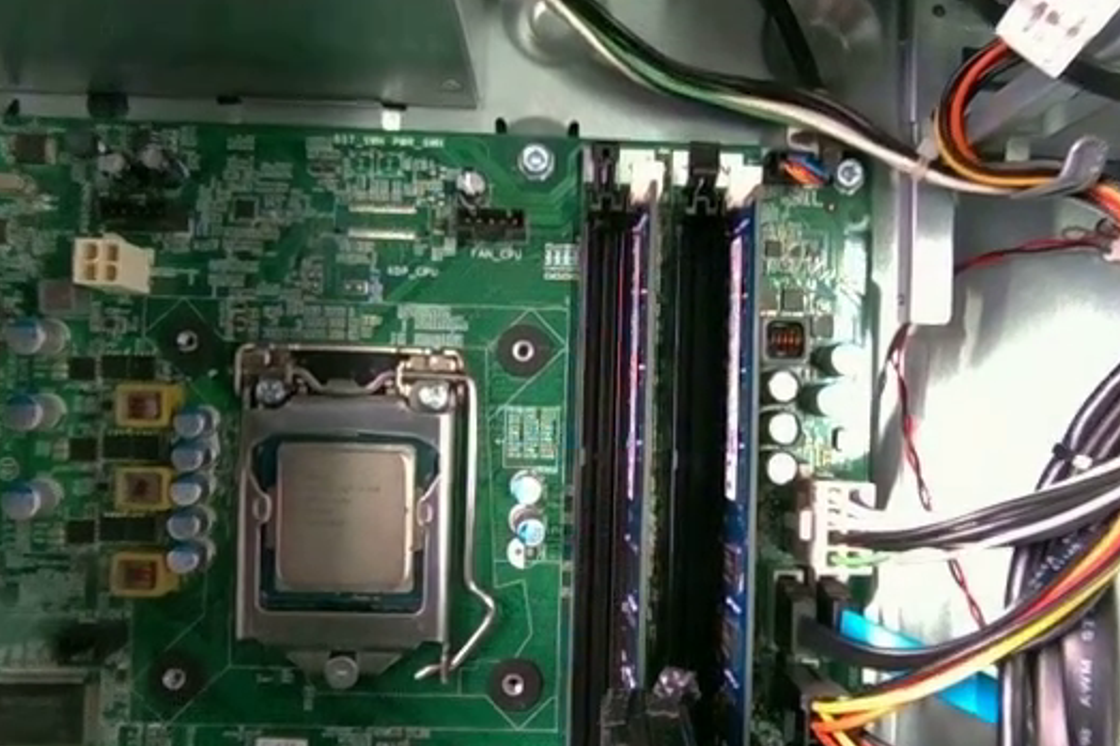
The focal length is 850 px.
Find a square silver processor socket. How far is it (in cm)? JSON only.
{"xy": [347, 496], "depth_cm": 18.5}
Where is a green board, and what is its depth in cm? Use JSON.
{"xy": [313, 236], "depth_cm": 19.1}
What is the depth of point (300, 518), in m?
0.184
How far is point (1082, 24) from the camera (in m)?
0.127
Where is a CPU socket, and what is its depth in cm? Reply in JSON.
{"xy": [355, 449], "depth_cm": 18.5}
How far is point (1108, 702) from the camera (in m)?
0.140
